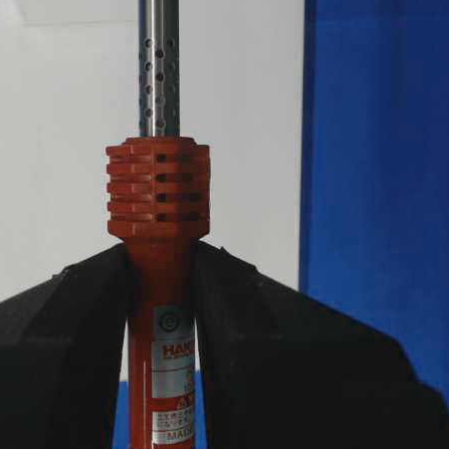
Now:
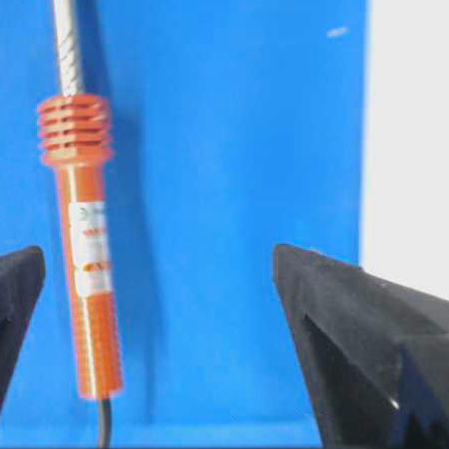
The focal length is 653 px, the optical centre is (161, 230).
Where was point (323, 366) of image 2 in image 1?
on the gripper
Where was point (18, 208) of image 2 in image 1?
out of view
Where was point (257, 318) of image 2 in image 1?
out of view
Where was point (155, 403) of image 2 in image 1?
out of view
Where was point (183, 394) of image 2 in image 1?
out of view
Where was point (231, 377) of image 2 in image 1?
out of view
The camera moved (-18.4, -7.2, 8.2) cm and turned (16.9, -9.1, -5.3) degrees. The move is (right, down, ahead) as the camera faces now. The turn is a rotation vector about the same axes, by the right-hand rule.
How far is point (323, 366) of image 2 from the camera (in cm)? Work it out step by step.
In image 1: it moves with the camera, so can't triangulate
Depth by eye ≈ 13.3 cm
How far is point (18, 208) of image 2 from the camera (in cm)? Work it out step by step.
In image 1: out of view, so can't triangulate
Depth by eye ≈ 26.2 cm
